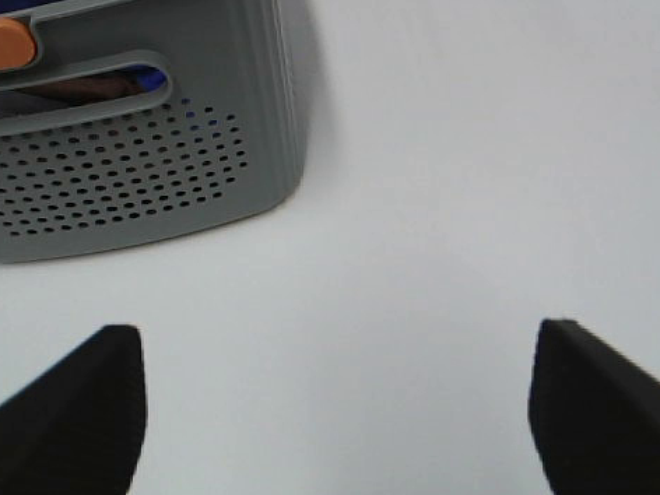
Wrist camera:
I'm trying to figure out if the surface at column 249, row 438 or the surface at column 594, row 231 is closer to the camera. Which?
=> the surface at column 249, row 438
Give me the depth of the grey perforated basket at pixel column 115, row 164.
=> approx. 383 millimeters
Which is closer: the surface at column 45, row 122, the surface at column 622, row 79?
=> the surface at column 45, row 122
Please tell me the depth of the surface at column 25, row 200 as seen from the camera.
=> approx. 397 millimeters
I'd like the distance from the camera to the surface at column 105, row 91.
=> approx. 354 millimeters
